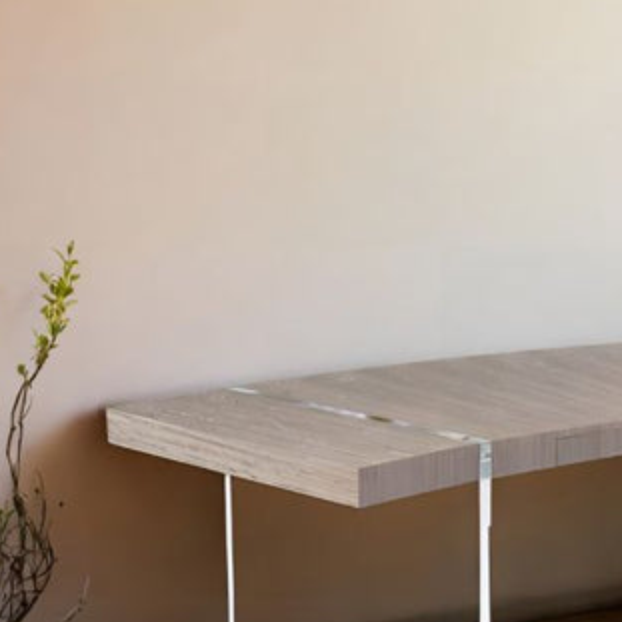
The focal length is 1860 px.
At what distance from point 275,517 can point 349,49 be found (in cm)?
91

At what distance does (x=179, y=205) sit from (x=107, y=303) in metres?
0.22

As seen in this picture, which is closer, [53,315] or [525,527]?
[53,315]

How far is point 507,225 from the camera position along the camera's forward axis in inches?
148

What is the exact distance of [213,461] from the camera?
3.05 m

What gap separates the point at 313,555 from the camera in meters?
3.61

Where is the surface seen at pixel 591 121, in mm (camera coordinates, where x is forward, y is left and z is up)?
(3834, -579, 393)

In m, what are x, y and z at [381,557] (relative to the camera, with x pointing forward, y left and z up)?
(3.69, -0.14, -0.49)

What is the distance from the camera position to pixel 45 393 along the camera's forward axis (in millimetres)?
3312

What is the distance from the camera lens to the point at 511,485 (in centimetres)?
382

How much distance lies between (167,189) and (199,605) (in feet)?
2.58

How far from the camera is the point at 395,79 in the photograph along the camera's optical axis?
3.60 metres

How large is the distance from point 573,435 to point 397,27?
3.19ft

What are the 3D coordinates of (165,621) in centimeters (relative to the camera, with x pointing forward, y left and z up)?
(347, 27, -58)

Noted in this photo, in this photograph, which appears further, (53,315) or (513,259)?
(513,259)

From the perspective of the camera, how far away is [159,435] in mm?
3173

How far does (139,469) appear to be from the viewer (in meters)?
3.42

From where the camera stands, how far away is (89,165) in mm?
3306

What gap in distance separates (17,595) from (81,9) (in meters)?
1.04

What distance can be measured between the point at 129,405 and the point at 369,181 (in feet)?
2.16
